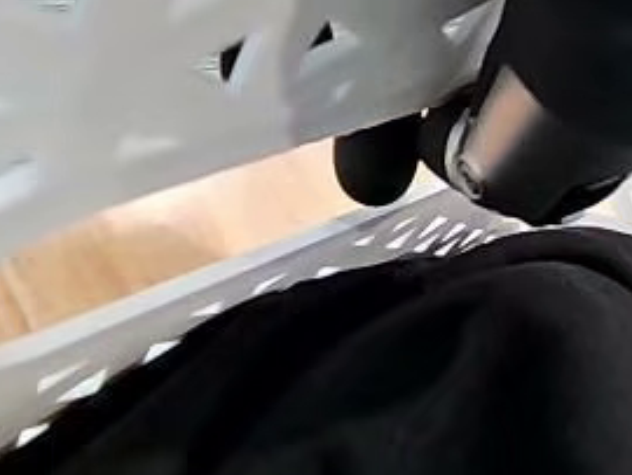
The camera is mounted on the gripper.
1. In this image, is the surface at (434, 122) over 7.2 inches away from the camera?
No.
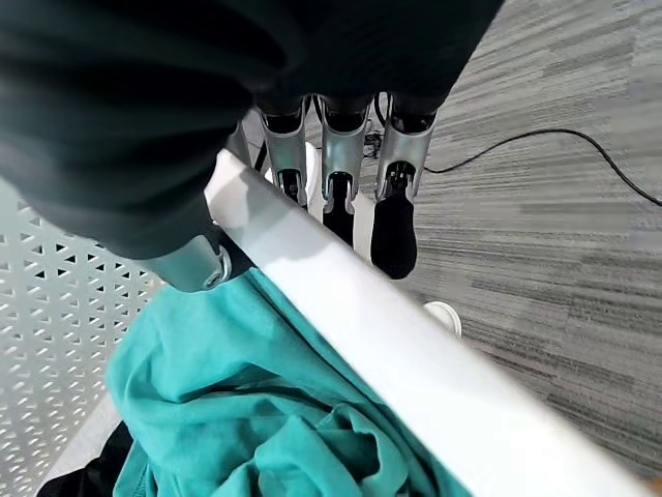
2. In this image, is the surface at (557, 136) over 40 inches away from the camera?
No.
